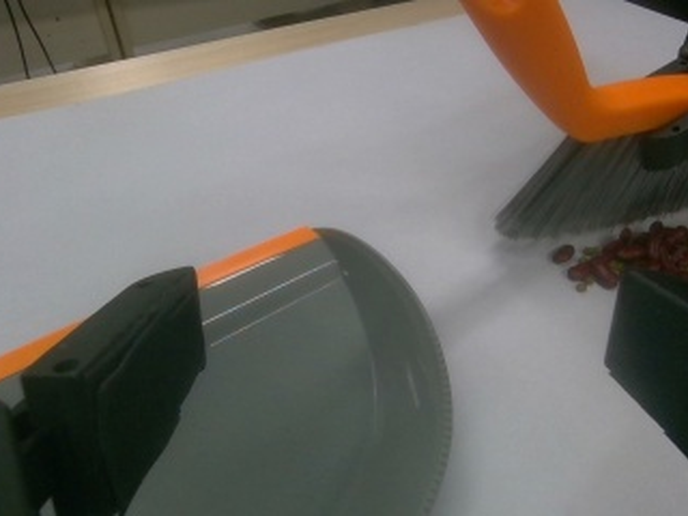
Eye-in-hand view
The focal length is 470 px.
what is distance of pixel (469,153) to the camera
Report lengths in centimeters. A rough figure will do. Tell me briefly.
Pixel (469,153) appears at a camera distance of 30 cm.
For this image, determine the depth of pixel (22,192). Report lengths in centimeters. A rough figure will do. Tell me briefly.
The distance between the lens and pixel (22,192) is 26 cm.
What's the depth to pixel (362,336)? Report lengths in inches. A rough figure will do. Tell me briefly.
In camera coordinates, pixel (362,336) has a depth of 8 in.
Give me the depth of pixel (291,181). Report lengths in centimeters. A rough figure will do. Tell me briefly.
In this image, the depth of pixel (291,181) is roughly 27 cm.
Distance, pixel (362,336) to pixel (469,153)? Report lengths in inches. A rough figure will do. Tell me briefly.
In the real scene, pixel (362,336) and pixel (469,153) are separated by 6 in, point to point.
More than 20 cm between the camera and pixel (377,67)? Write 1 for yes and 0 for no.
1
